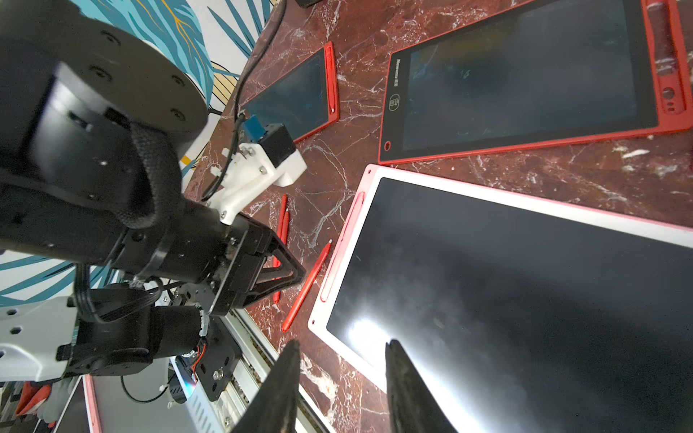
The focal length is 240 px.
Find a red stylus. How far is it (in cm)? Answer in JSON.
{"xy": [326, 250], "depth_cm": 28.8}
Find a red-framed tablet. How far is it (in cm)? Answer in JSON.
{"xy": [557, 73], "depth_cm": 20.6}
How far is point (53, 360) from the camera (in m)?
0.23
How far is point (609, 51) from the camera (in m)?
0.19
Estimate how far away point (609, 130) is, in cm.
17.8
